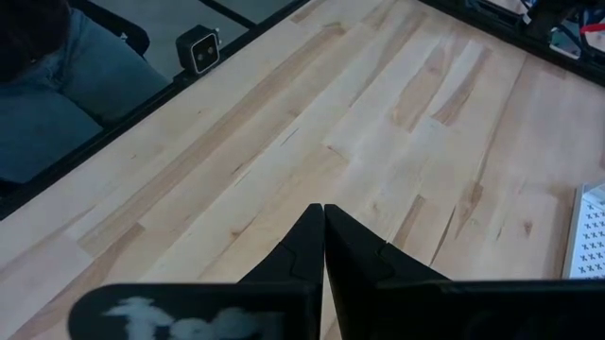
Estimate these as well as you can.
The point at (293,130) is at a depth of 38.8 cm.
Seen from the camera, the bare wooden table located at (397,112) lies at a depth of 43.0 cm.
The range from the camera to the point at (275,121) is 39.3 cm.
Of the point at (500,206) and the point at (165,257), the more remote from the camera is the point at (500,206).
